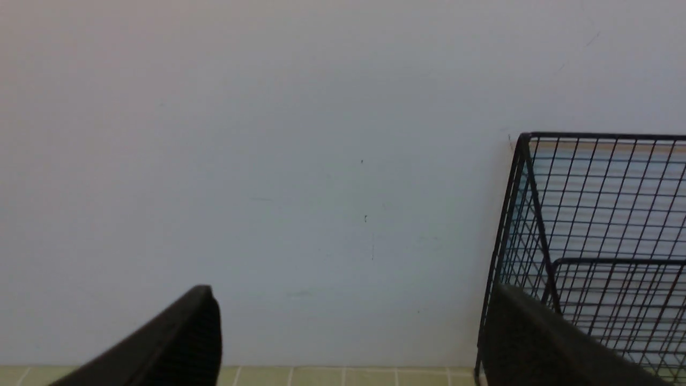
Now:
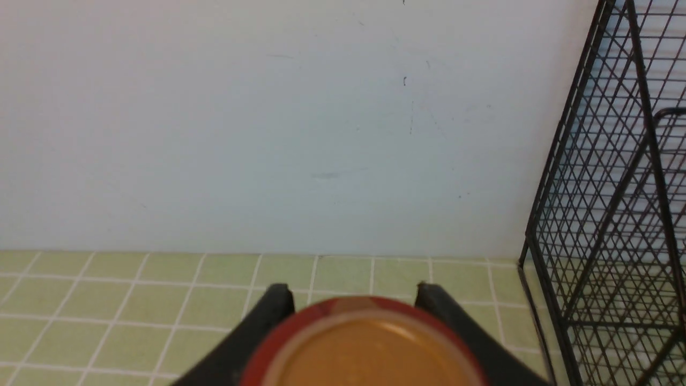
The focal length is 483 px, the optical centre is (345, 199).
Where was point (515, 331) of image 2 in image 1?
out of view
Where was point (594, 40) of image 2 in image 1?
[511, 193]
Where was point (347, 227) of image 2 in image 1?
[319, 340]
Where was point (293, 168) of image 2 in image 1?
[272, 290]
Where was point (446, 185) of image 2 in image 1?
[405, 303]
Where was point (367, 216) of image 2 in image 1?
[338, 331]
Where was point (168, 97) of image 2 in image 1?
[166, 234]
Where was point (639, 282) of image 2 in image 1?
out of view
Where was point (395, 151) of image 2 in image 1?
[360, 276]
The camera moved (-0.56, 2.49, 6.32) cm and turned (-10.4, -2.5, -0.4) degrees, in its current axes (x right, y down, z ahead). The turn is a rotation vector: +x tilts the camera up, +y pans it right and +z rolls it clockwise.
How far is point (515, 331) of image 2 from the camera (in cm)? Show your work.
Same point in image 1: out of view, so can't triangulate
Depth: about 36.0 cm
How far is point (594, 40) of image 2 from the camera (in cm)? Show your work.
Same point in image 1: (511, 193)
Lens distortion: small
Corrected for the turn = (511, 193) rotated by (10.4, 2.5, 0.4) degrees = (539, 105)
Parallax in y = 105 - 40 = 65 px
Pixels from centre = 105 - 199 = -94 px
Depth = (focal length * move down - pixels from centre * move ahead) / parallax = (483 * 2.49 - (-94) * 6.32) / 65 = (1202.67 - (-594.08)) / 65 = 1796.75 / 65 = 27.6 cm
